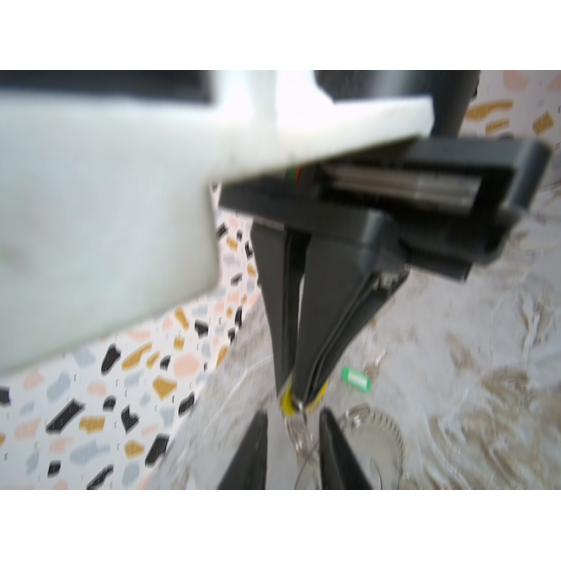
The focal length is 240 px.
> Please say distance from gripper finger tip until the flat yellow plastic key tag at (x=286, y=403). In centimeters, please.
1.3 centimetres
